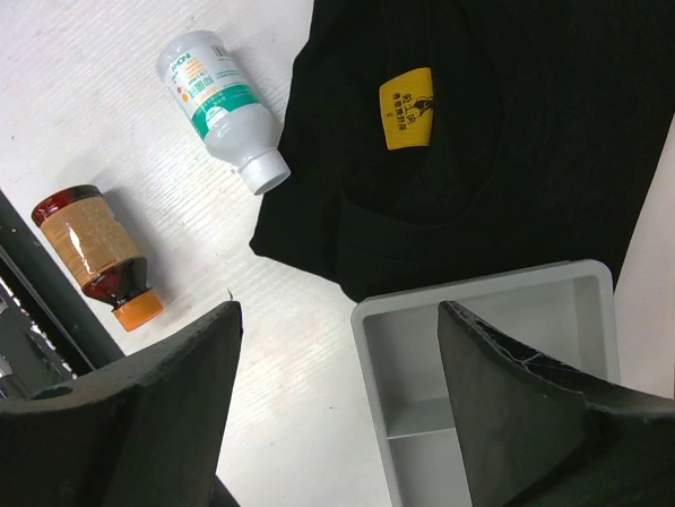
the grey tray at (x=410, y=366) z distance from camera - 0.30 m
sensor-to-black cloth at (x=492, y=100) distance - 0.26 m
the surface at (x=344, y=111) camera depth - 0.28 m
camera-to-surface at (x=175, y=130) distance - 0.31 m
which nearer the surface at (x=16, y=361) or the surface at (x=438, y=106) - the surface at (x=438, y=106)
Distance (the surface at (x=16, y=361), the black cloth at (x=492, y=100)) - 0.39 m
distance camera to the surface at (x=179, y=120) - 0.31 m
